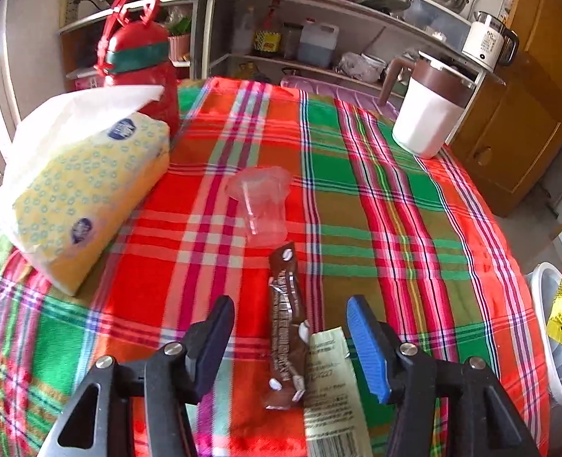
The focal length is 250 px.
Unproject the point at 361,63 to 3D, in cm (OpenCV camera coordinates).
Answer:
(34.3, -72.8, 87.6)

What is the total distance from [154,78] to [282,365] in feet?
0.78

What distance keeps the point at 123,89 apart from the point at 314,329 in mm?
203

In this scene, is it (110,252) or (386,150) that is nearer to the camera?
(110,252)

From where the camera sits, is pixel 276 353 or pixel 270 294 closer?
pixel 276 353

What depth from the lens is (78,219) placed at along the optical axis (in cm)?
10.7

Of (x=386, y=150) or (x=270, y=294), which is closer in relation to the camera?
(x=270, y=294)

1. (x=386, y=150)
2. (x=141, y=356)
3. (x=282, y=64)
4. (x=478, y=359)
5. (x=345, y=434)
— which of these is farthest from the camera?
(x=282, y=64)

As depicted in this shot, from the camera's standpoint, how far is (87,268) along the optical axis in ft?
0.40

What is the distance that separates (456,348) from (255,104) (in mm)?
334

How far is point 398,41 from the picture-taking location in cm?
86.2

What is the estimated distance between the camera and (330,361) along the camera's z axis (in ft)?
0.35

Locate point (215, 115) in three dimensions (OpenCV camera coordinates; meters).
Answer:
(-0.078, -0.133, 0.264)

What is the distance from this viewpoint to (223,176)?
0.658 feet

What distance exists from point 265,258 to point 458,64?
1.43m

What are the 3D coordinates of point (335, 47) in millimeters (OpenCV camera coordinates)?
(226, -787, 850)

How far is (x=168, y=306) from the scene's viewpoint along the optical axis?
0.423ft

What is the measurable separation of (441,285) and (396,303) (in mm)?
52

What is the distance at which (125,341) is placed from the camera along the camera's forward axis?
0.357ft

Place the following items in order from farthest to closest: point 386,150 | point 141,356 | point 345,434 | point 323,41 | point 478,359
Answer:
point 323,41, point 386,150, point 141,356, point 345,434, point 478,359

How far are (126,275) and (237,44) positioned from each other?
1.11 meters

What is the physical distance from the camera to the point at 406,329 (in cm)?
14.1

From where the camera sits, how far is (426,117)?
251 millimetres
